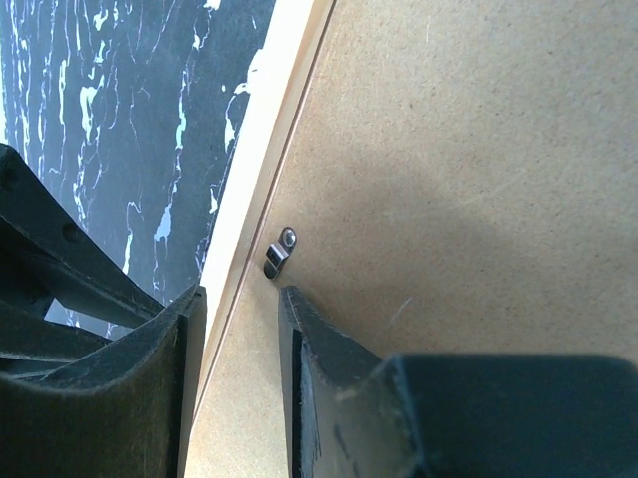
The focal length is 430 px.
side offset from the jaws to the metal clip seen at (279,254): 14 mm right.
the backboard seen at (488,149) lateral side relative to the gripper: Right.
TCP approach offset of the metal clip seen at (279,254): 13 mm.
